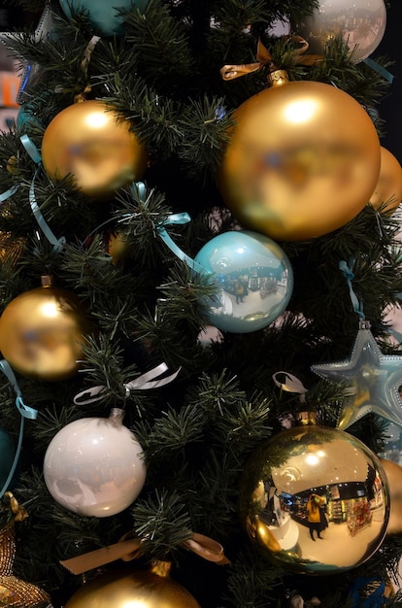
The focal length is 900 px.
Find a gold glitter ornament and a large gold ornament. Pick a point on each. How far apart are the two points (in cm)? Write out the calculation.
Gold glitter ornament: pixel (92, 149), depth ≈ 71.9 cm
Large gold ornament: pixel (300, 159), depth ≈ 69.1 cm
Offset across the image ≈ 16.4 cm
Depth offset = 71.9 - 69.1 = 2.8 cm
Distance = √(offset across the image² + depth offset²) = √(16.4² + 2.8²) = 16.6 cm
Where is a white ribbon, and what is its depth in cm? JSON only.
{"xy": [130, 386], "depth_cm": 71.7}
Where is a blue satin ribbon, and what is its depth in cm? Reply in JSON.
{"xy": [33, 199], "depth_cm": 74.1}
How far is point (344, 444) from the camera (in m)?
0.722
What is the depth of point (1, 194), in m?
0.783
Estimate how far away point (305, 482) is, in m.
0.698
